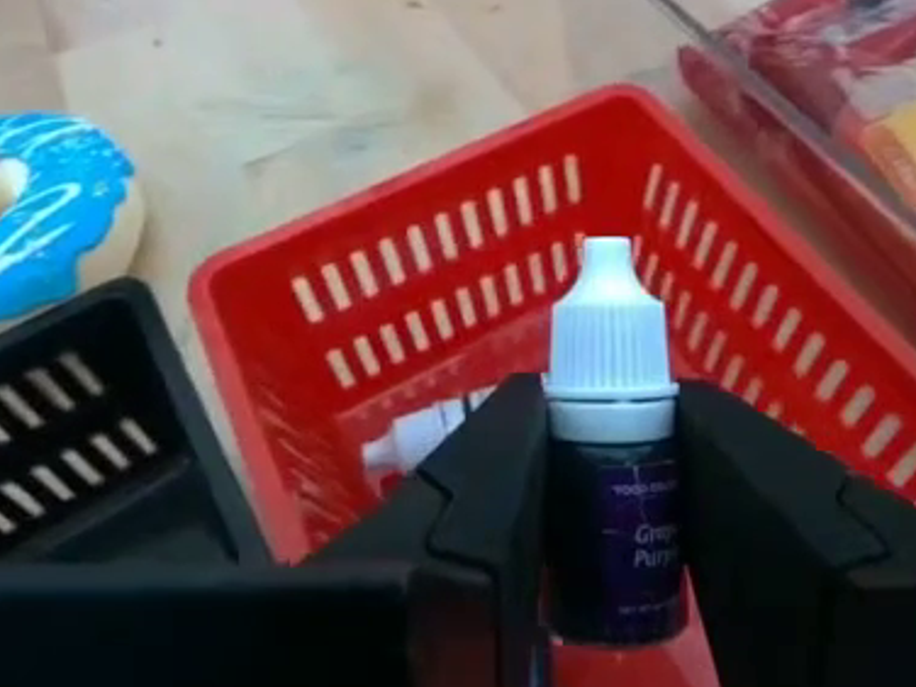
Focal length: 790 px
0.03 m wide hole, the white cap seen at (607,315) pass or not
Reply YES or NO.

YES

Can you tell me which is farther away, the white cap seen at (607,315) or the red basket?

Checking the white cap seen at (607,315) against the red basket, the farther from the camera turns out to be the red basket.

